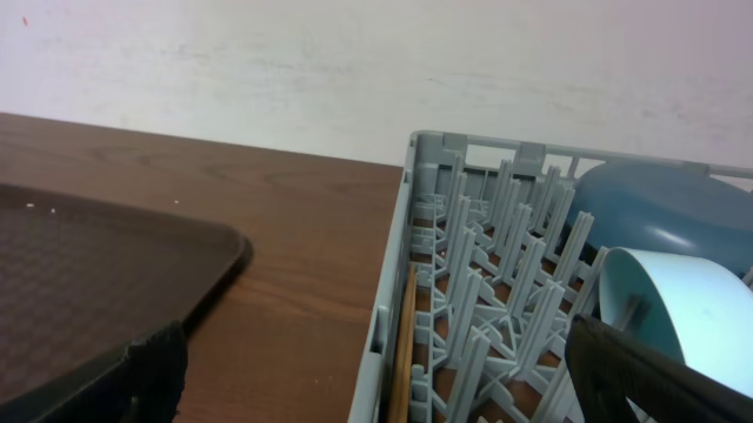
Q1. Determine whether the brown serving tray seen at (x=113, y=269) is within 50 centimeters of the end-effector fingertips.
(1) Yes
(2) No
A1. (1)

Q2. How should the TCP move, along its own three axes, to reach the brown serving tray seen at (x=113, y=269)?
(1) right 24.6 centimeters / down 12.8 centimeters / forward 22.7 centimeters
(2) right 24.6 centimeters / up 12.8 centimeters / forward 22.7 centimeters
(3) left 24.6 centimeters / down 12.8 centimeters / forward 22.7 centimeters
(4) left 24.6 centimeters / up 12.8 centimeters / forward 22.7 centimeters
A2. (3)

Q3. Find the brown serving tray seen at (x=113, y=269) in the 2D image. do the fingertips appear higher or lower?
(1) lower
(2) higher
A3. (1)

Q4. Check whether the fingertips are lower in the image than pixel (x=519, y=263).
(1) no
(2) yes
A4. (2)

